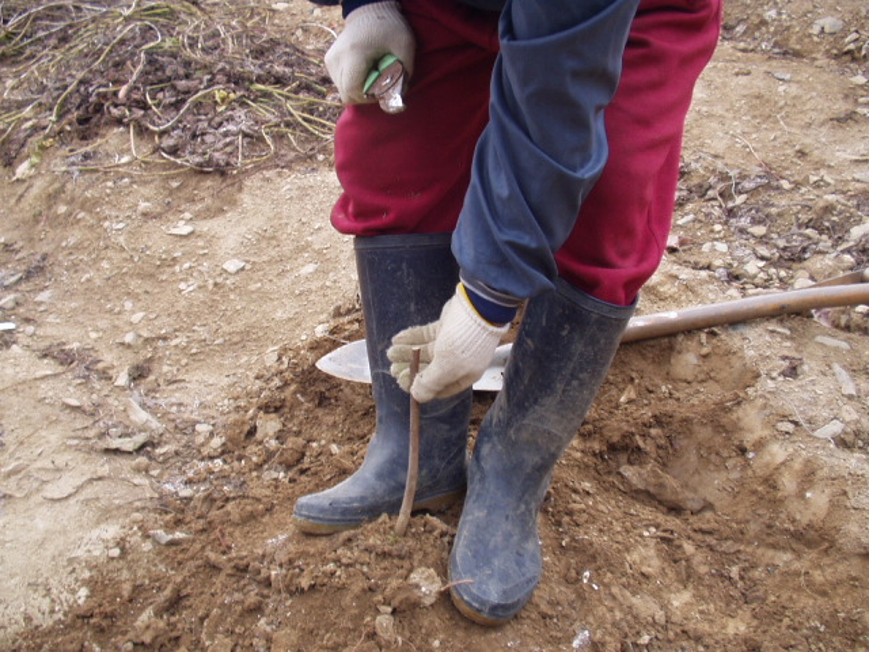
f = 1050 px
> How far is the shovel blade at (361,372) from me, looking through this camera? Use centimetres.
The shovel blade at (361,372) lies at roughly 162.8 cm from the camera.
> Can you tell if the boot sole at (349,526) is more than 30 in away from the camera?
Yep
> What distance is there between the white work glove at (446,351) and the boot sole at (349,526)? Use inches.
The distance separating the white work glove at (446,351) and the boot sole at (349,526) is roughly 14.2 in.
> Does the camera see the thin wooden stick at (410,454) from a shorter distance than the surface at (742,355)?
Yep
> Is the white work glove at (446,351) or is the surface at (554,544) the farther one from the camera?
For the white work glove at (446,351) versus the surface at (554,544), the deeper object is the surface at (554,544).
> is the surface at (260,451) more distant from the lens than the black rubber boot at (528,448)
Yep
